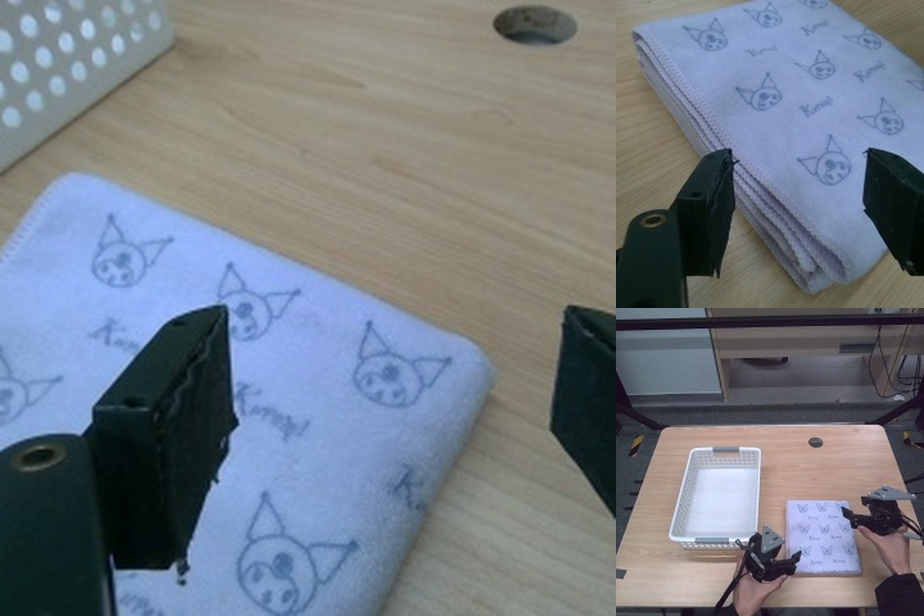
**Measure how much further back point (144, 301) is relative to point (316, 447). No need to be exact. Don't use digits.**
four centimetres

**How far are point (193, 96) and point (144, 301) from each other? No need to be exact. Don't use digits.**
seventeen centimetres

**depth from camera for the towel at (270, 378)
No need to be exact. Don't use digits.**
seventeen centimetres

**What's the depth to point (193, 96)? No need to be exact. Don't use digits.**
thirty-one centimetres

